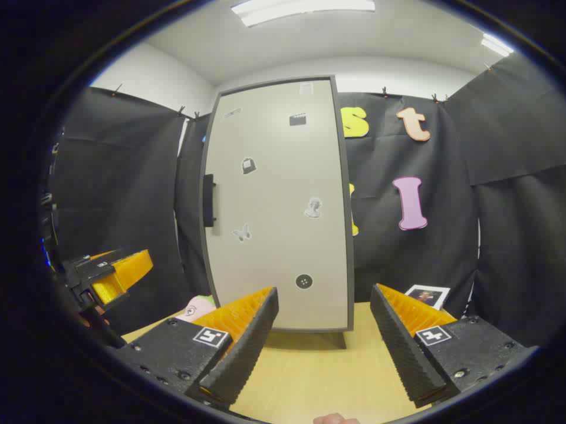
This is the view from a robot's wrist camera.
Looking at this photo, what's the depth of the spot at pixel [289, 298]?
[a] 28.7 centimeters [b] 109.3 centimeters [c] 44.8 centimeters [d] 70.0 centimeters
c
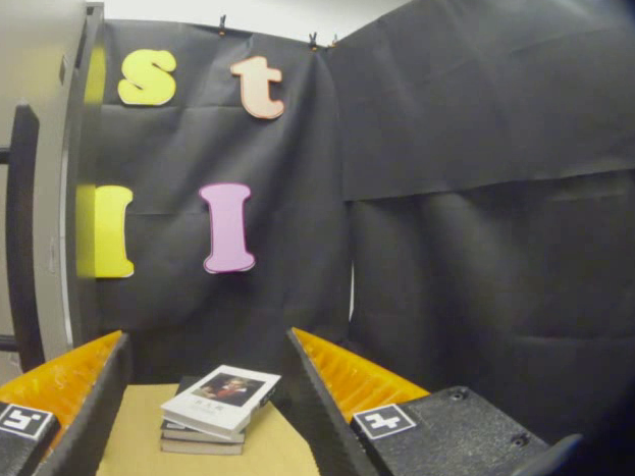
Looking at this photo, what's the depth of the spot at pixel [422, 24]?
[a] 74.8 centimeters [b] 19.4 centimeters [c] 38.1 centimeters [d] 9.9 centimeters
a
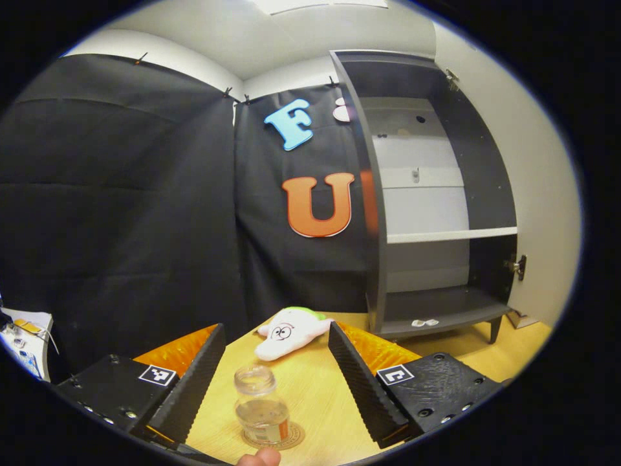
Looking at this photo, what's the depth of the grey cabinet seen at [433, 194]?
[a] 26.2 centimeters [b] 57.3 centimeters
b
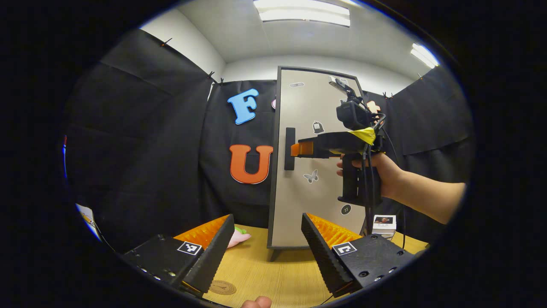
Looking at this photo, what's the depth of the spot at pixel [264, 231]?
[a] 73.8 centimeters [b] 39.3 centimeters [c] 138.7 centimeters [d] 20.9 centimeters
a
